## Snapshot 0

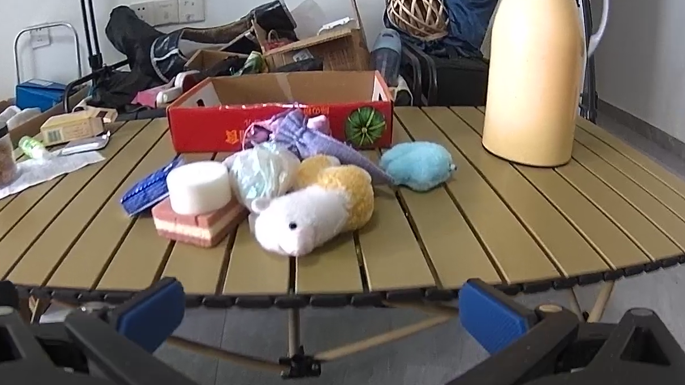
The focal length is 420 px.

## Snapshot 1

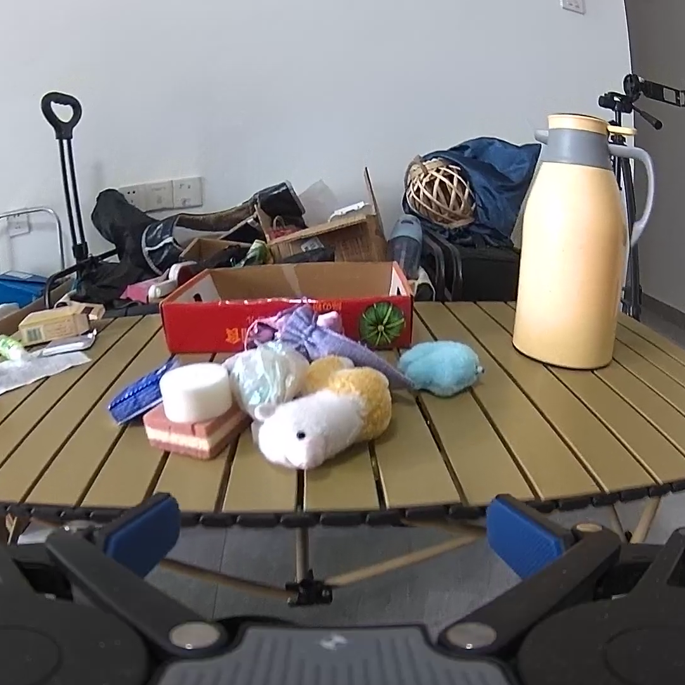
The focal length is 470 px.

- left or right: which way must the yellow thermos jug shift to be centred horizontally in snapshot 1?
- Left
